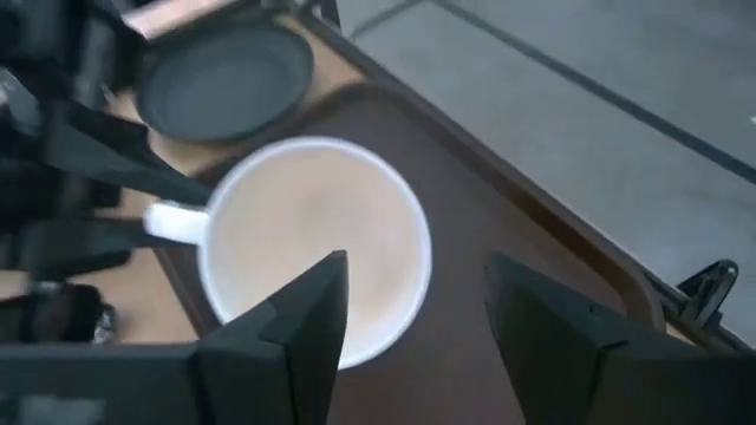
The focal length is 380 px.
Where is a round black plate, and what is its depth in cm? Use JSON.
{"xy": [229, 77], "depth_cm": 56.5}
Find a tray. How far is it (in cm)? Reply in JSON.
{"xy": [437, 381], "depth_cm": 33.2}
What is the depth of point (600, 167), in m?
1.450
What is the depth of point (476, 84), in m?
1.760
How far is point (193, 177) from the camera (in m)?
0.446
